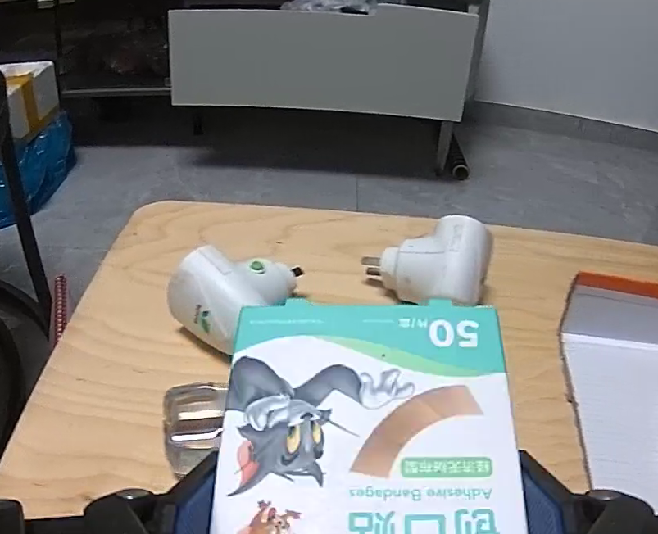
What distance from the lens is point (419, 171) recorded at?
1.424 m

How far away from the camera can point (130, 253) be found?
439 millimetres

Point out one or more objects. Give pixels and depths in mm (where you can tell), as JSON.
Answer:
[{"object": "wooden table", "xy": [111, 340], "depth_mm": 362}, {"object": "small glass bottle", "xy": [192, 418]}]

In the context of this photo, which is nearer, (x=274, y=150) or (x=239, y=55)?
(x=239, y=55)

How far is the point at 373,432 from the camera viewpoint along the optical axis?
0.443 feet

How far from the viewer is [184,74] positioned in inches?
46.08

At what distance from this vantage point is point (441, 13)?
1081 mm

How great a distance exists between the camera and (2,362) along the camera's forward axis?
0.849 metres

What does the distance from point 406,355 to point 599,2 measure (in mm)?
1687

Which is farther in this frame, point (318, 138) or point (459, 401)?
point (318, 138)

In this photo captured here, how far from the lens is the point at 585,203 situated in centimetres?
138.5

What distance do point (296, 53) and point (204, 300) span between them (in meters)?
0.914

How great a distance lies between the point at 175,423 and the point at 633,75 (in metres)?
1.745

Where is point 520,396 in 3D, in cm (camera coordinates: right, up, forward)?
(11.2, -7.5, 34.0)

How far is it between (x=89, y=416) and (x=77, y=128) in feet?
4.642

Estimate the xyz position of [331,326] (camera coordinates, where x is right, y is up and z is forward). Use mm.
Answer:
(1, -15, 156)

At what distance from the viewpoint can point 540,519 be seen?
0.114m

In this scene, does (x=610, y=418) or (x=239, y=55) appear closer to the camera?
(x=610, y=418)
